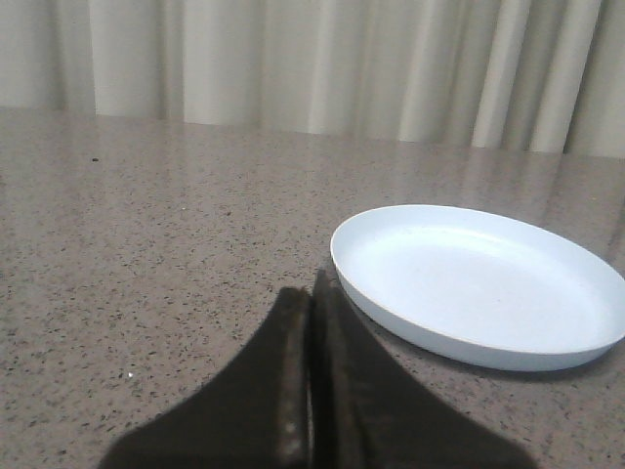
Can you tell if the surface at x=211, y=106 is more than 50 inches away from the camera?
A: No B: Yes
A
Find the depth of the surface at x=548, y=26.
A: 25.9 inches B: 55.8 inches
A
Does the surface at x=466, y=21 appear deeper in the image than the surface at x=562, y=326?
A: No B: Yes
B
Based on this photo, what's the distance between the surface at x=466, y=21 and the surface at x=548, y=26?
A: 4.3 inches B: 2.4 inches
A
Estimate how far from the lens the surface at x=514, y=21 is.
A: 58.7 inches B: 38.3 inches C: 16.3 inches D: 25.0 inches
D
